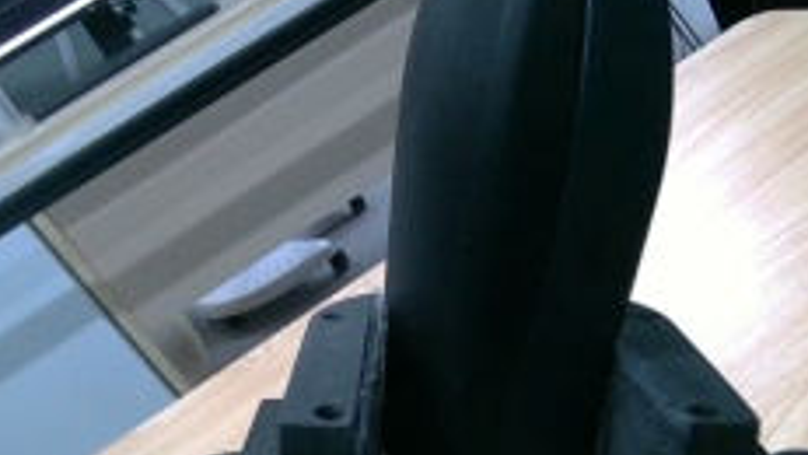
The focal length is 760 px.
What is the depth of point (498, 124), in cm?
7.7
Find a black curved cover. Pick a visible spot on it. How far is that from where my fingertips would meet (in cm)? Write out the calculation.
Where the fingertips would meet: pixel (468, 365), depth ≈ 11.4 cm
Black curved cover: pixel (533, 127), depth ≈ 7.6 cm
Forward = object depth - fingertip depth = 7.6 - 11.4 = -3.8 cm
Right of the fingertips ≈ 0.3 cm
Down from the fingertips ≈ -2.6 cm
Distance = √(forward² + right² + down²) = √((-3.8)² + 0.3² + (-2.6)²) = 4.6 cm
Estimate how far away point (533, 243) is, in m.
0.079
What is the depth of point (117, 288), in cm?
146.5
